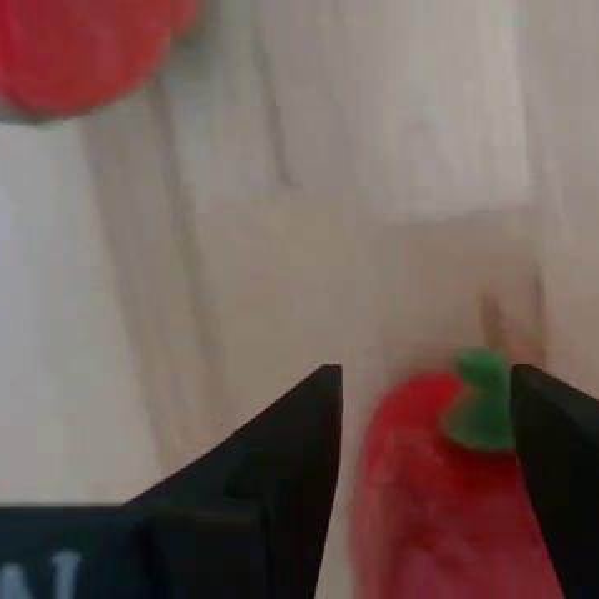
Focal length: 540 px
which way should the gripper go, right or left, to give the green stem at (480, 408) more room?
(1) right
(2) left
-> 2
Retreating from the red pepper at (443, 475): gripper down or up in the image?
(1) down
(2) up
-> 2
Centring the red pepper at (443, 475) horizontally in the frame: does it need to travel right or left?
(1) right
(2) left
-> 2
